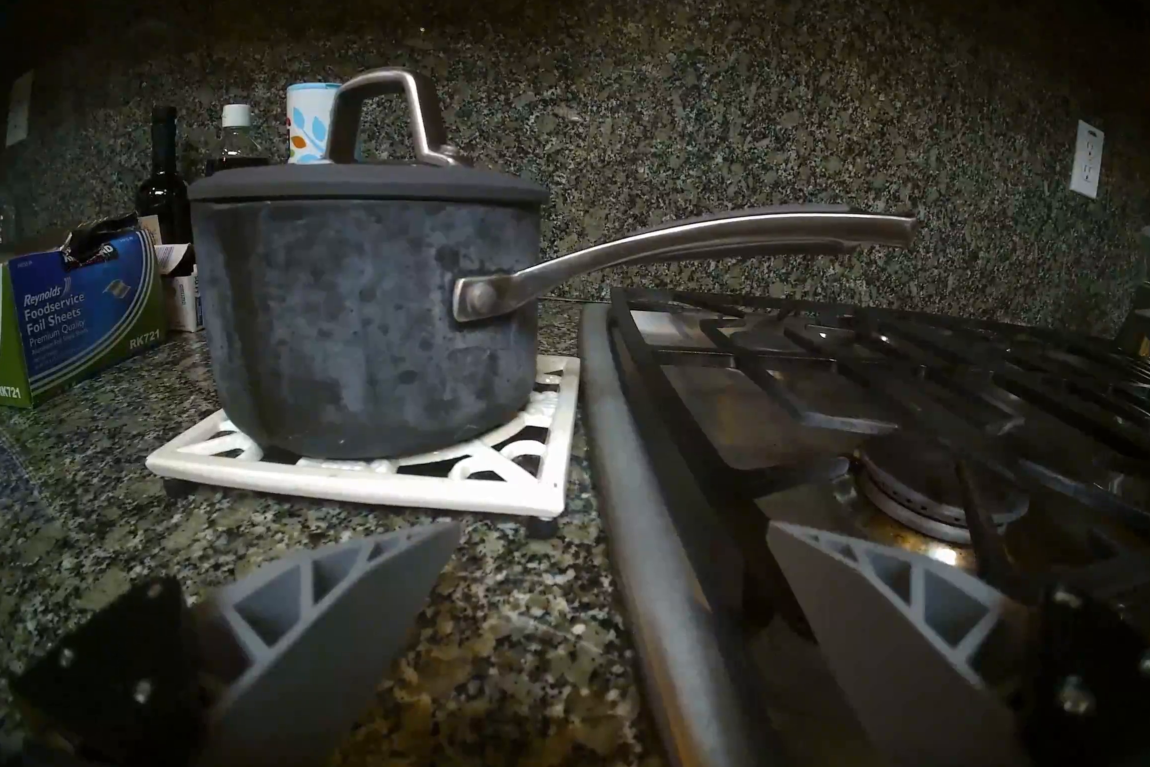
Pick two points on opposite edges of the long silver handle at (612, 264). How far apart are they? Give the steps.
True span ≈ 15.8 cm
Edge pixels: (453, 292), (896, 215)
Span in the image = √((896 - 453)² + (292 - 215)²) = 450 px
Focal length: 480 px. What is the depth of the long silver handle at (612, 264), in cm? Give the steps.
Depth = focal length · true span / span in the image = 480 · 15.8 / 450 = 16.9 cm
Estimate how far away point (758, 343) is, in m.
0.38
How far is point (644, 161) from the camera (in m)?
0.55
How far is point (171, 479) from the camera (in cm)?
18.1
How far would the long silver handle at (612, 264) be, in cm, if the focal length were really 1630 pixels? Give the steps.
Depth = focal length · true span / span in the image = 1630 · 15.8 / 450 = 57.2 cm
